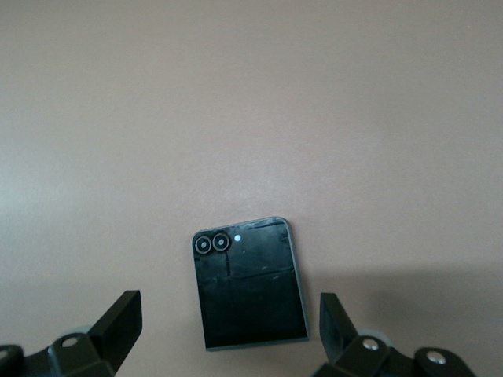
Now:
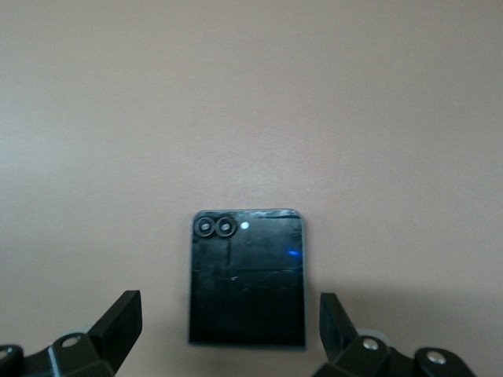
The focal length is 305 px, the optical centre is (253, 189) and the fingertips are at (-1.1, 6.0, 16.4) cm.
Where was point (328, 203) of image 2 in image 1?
[309, 204]
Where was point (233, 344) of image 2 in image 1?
[244, 344]
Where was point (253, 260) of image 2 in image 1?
[249, 267]
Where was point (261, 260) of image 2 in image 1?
[256, 266]
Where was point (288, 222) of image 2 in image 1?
[274, 229]
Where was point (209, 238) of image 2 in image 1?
[209, 254]
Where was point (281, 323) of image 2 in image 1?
[283, 319]
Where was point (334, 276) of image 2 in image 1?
[326, 268]
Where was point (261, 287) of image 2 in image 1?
[260, 290]
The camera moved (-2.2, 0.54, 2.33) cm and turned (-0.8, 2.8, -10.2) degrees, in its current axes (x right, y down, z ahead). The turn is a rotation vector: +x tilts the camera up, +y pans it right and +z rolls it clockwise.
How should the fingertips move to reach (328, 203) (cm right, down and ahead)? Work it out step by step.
Match in image 1: (309, 204)
Lens distortion: small
Corrected for the turn = (309, 204) rotated by (0.8, -2.8, 10.2) degrees = (291, 208)
Shift in x = 291 - 328 = -37 px
Pixels from centre = 291 - 253 = 38 px
Depth = (focal length * move right - pixels from centre * move ahead) / shift = (305 * (-2.2) - 38 * 2.33) / (-37) = (-671 - 88.54) / (-37) = -759.54 / (-37) = 20.5 cm
Right of the camera = (x - centre x) * depth / focal length = (328 - 253) * 20.5 / 305 = 5.0 cm
Down from the camera = (y - centre y) * depth / focal length = (203 - 189) * 20.5 / 305 = 0.9 cm
From the fingertips = (right, down, depth) - fingertips = (5.0, 0.9, 20.5) - (-1.1, 6.0, 16.4) = (6.1, -5.1, 4.1) cm
Between the fingers? no
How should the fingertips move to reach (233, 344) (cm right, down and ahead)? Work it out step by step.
Match in image 1: (244, 344)
Lens distortion: small
Corrected for the turn = (244, 344) rotated by (0.8, -2.8, 10.2) degrees = (202, 334)
Shift in x = 202 - 233 = -31 px
Pixels from centre = 202 - 253 = -51 px
Depth = (focal length * move right - pixels from centre * move ahead) / shift = (305 * (-2.2) - (-51) * 2.33) / (-31) = (-671 - (-118.83)) / (-31) = -552.17 / (-31) = 17.8 cm
Right of the camera = (x - centre x) * depth / focal length = (233 - 253) * 17.8 / 305 = -1.2 cm
Down from the camera = (y - centre y) * depth / focal length = (344 - 189) * 17.8 / 305 = 9.0 cm
From the fingertips = (right, down, depth) - fingertips = (-1.2, 9.0, 17.8) - (-1.1, 6.0, 16.4) = (-0.1, 3.0, 1.4) cm
Between the fingers? no
